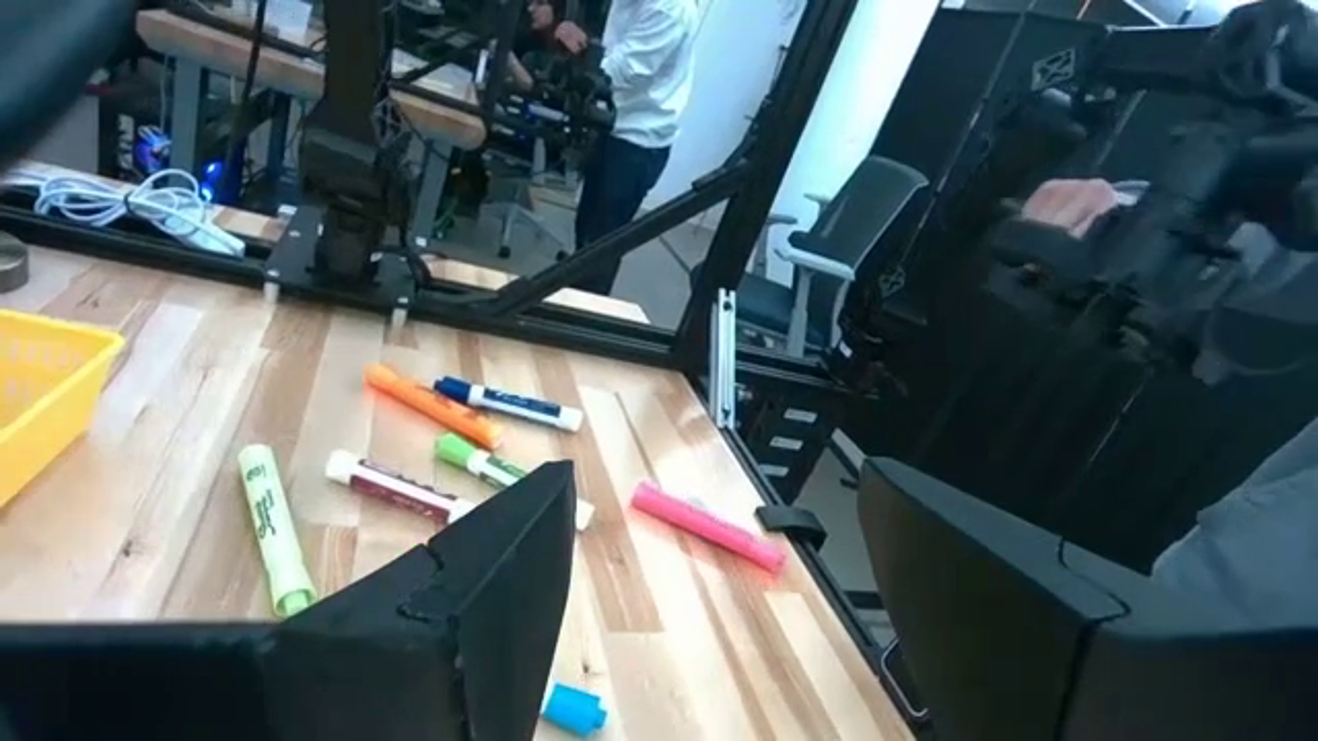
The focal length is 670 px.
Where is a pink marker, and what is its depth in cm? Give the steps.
Position in the image: (674, 511)
Opposite edges: (634, 491), (783, 562)
Size in pixels = √((783 − 634)² + (562 − 491)²) = 165 px
Physical size ≈ 12.1 cm
Depth = focal length × physical size / size in pixels = 670 × 12.1 / 165 = 49.1 cm
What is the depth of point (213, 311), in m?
0.530
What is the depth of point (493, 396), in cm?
53.9
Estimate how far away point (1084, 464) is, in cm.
201.8
